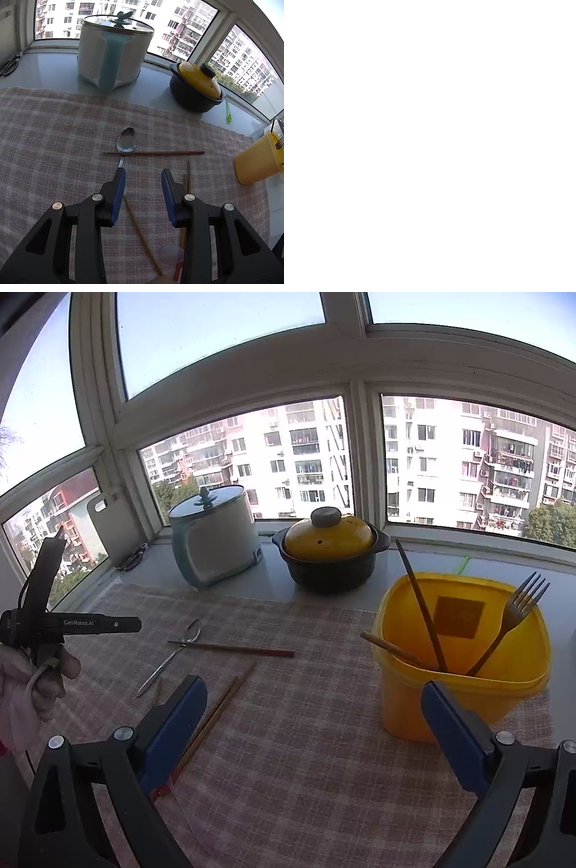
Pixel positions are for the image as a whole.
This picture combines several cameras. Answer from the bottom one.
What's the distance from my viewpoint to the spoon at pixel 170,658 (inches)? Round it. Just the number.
15
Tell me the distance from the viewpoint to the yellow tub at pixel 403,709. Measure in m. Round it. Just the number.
0.19
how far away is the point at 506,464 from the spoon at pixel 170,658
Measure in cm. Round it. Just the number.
70
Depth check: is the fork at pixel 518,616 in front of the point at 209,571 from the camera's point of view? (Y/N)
Y
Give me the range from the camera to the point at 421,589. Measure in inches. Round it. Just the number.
9
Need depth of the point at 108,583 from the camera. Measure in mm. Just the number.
672
